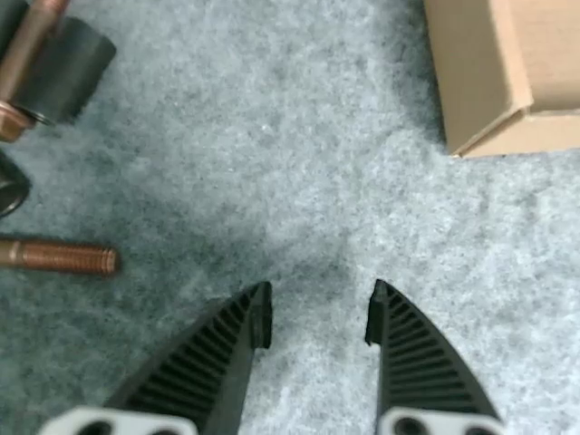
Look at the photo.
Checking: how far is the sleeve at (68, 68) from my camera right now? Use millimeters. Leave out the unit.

128

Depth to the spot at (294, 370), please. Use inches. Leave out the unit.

5.1

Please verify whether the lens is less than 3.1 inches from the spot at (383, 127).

no

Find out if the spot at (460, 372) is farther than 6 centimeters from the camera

yes

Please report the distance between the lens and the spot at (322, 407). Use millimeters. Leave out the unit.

128

